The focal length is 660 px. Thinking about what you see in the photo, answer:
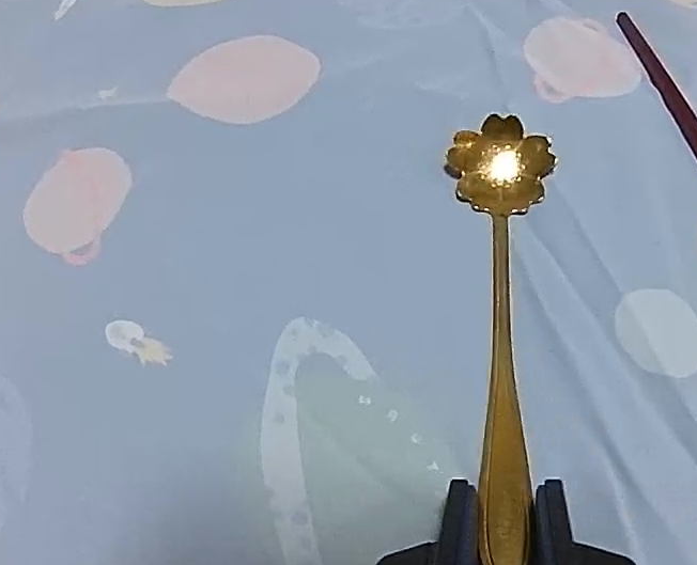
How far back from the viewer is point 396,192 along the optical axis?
0.171m

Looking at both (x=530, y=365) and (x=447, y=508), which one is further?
(x=530, y=365)

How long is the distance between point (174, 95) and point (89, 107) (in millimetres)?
32

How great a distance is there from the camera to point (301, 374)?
14.3 cm

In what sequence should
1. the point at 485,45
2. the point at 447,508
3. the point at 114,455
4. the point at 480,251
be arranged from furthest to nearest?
the point at 485,45 > the point at 480,251 > the point at 114,455 > the point at 447,508

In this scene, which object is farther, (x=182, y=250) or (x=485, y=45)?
(x=485, y=45)

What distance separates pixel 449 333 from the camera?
0.478 feet

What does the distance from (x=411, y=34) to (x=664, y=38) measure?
0.092m

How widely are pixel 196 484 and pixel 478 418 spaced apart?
2.41 inches

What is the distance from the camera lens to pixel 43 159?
19.4cm

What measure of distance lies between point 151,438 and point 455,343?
0.071m

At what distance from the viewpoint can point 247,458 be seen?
0.436 feet

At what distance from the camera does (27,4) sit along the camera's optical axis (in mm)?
259

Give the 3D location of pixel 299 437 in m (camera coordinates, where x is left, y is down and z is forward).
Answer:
(0.011, 0.032, 0.135)

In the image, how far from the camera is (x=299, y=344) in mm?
147

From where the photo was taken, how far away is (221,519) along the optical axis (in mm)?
126

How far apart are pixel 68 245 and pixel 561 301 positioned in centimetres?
13.1

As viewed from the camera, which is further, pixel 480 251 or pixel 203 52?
pixel 203 52

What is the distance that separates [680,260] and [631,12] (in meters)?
0.122

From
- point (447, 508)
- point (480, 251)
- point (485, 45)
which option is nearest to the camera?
point (447, 508)

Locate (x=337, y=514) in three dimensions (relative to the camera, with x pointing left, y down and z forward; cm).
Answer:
(0.3, 4.5, 12.4)

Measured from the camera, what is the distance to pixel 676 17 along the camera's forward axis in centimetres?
21.8

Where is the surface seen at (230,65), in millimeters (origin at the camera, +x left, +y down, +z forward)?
(42, -72, 210)
